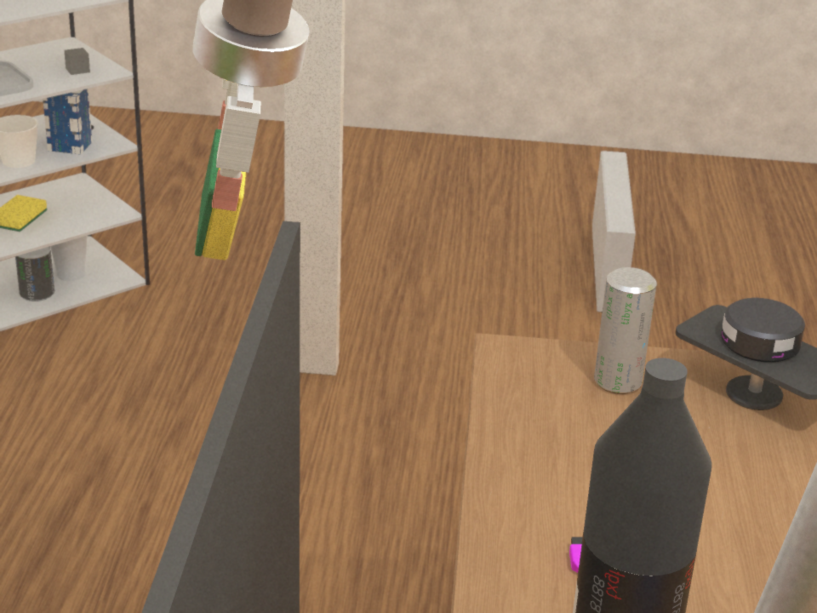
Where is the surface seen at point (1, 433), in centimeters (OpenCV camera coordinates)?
(-75.3, 23.5, 263.3)

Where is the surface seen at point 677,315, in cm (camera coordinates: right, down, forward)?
(58.6, 2.0, 310.9)

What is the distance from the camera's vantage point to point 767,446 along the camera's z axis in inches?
58.56

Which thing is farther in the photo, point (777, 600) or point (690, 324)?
point (690, 324)

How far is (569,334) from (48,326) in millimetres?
1095

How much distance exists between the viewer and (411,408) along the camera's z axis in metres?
2.76

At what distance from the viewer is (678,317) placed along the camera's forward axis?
310.0cm

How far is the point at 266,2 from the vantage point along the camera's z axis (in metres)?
1.03

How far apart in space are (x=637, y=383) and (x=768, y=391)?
144 mm

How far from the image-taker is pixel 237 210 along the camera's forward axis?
1.13 meters

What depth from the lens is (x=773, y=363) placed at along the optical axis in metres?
1.51

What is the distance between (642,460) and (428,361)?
6.169 feet

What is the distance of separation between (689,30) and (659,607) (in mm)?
2833

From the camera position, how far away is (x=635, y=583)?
107.4 cm

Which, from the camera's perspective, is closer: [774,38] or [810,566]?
[810,566]

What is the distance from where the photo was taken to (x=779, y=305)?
1548mm

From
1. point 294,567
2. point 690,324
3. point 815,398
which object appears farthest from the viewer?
point 294,567
